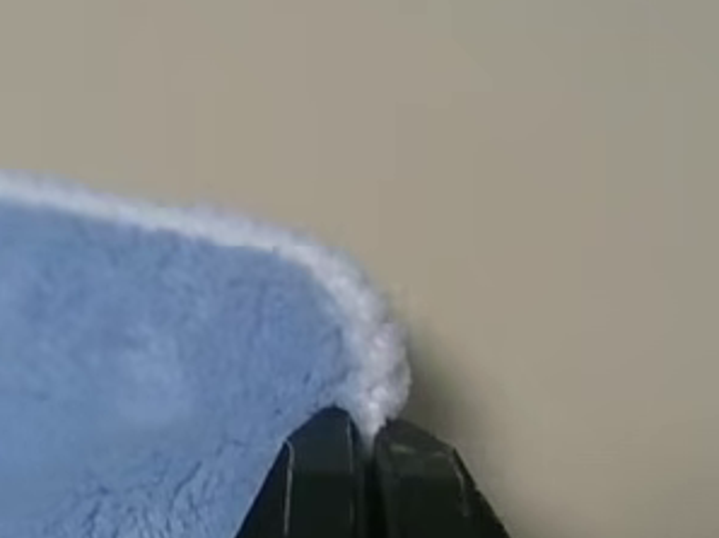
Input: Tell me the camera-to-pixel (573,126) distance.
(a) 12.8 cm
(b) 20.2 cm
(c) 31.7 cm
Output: b
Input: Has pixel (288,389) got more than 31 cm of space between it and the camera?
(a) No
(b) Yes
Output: a
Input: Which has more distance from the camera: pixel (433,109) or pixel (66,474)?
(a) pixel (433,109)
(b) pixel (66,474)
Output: a
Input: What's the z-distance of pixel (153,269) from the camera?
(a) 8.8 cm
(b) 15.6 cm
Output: b
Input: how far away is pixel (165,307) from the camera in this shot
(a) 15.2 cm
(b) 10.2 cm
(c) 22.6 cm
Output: a
